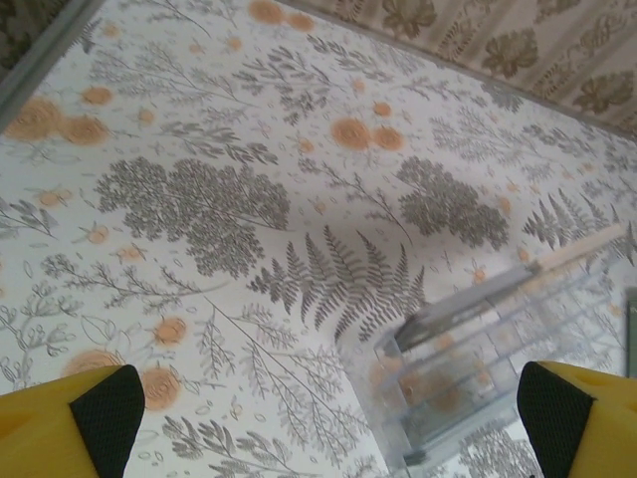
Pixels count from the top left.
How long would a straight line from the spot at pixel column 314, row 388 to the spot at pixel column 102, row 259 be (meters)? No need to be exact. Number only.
0.19
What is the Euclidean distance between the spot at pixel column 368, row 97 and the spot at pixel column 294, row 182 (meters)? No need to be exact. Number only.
0.15
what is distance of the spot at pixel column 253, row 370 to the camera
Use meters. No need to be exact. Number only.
0.28
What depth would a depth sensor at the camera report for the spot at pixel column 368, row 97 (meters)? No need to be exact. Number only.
0.42
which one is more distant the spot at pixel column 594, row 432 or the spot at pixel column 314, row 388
spot at pixel column 314, row 388
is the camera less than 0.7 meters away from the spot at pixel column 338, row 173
Yep.
